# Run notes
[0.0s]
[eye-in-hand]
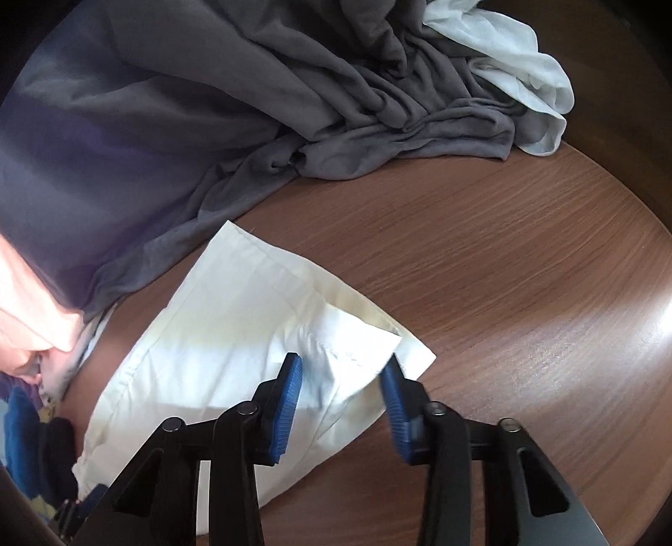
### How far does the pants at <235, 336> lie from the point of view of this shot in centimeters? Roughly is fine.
About 17cm from the camera.

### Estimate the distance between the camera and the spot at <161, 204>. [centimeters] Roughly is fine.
26cm from the camera.

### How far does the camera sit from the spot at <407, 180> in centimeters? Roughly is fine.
21cm or so.

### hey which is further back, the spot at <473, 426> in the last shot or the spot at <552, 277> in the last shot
the spot at <552, 277> in the last shot

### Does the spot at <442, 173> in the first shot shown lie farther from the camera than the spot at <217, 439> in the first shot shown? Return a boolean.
True

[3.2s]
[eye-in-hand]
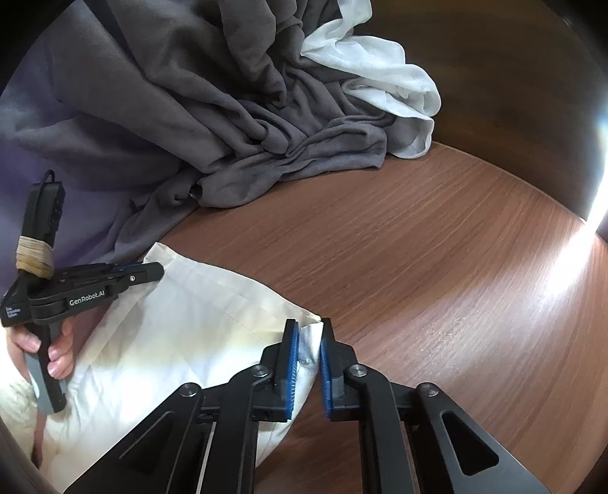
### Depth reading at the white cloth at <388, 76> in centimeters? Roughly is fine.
About 17cm from the camera.

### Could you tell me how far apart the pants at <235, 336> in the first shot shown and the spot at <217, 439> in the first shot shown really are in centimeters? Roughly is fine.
Roughly 12cm.

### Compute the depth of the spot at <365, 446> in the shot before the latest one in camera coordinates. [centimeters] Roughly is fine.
Roughly 11cm from the viewpoint.

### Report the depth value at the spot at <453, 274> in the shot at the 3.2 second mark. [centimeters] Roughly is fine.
The depth is 13cm.

